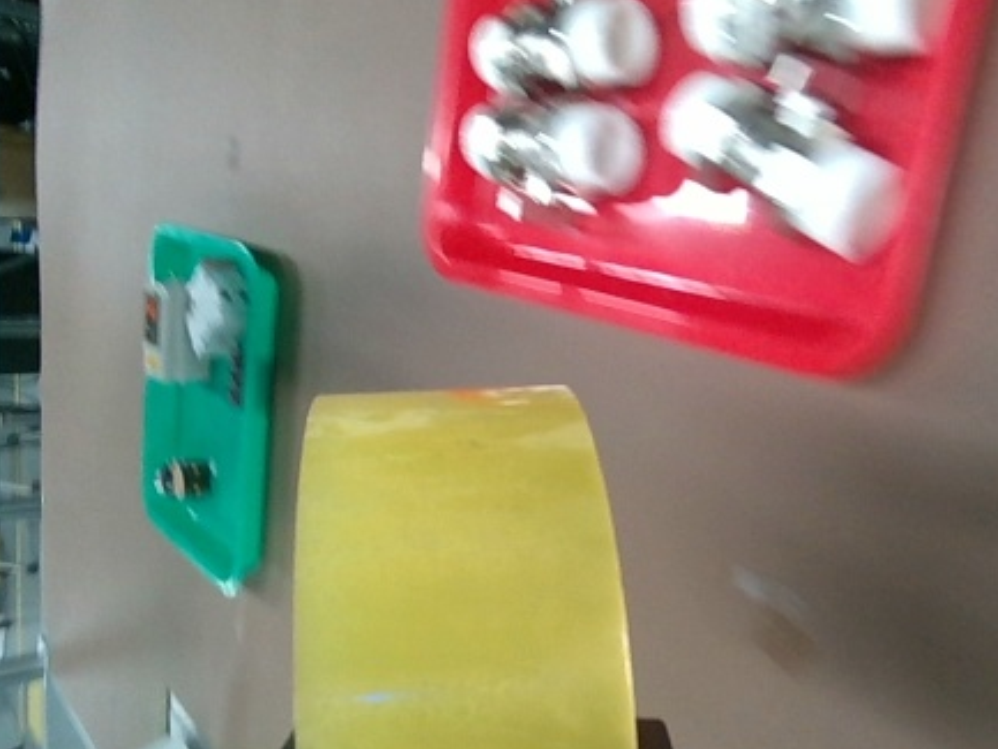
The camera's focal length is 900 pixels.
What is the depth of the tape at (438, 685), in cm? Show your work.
Physical size ≈ 4.8 cm
Edges: (295, 692), (629, 677)
Size in the image = √((629 − 295)² + (692 − 677)²) = 334 px
Distance from the camera = focal length × physical size ÷ size in the image = 900 × 4.8 ÷ 334 = 12.9 cm
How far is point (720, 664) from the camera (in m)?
0.465
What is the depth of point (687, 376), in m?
0.466
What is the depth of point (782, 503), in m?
0.430
